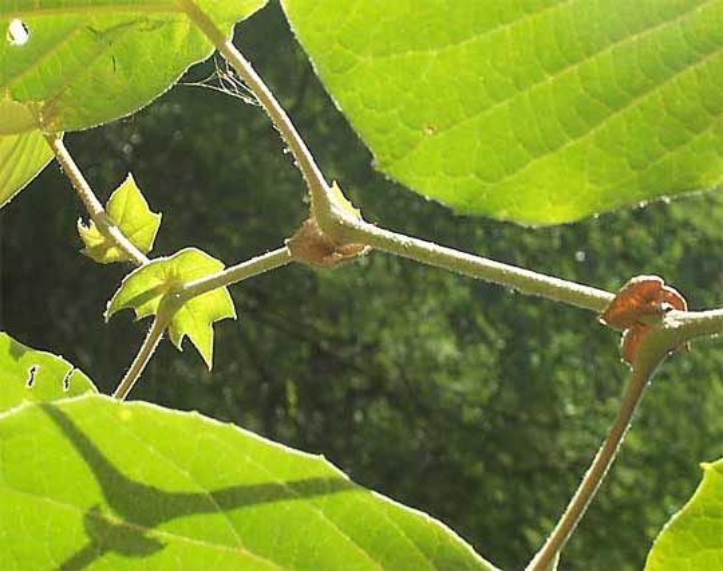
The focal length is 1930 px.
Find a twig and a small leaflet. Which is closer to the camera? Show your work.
Twig: pixel (474, 266), depth ≈ 37.0 cm
Small leaflet: pixel (170, 282), depth ≈ 45.0 cm
Depths: 37.0 < 45.0
Answer: twig
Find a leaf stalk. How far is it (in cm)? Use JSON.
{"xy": [142, 355], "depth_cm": 43.9}
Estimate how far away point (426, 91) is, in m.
0.372
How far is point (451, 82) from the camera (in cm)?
37.3
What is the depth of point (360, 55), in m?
0.367
